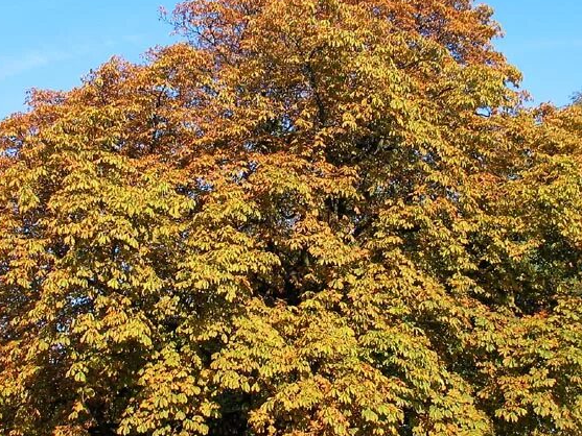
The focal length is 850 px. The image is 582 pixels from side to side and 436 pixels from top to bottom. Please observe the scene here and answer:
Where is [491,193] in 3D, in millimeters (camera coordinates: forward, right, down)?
(21056, 4950, -601)

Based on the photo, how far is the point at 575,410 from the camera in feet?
65.3

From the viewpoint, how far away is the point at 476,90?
21290 mm

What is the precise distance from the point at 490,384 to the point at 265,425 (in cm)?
558

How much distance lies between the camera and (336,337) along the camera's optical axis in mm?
17389

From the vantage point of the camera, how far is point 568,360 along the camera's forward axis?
1929cm

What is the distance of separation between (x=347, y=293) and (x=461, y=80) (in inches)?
259

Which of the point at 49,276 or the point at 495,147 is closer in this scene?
the point at 49,276

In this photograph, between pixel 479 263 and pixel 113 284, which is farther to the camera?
pixel 479 263

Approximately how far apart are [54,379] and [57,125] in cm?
614

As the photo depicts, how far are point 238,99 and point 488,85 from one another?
6.20 metres

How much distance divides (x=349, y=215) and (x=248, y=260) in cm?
481

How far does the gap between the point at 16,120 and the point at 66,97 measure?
4.78 ft

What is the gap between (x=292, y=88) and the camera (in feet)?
70.5

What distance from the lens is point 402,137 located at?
19.9 meters

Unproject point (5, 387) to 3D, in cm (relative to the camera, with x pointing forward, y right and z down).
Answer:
(1926, -655, 389)

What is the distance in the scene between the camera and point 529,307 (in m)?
22.7

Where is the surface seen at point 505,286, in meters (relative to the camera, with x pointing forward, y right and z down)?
(21.77, 5.49, 1.76)

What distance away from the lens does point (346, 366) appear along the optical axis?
1732 cm

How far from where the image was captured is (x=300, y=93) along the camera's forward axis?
21757mm
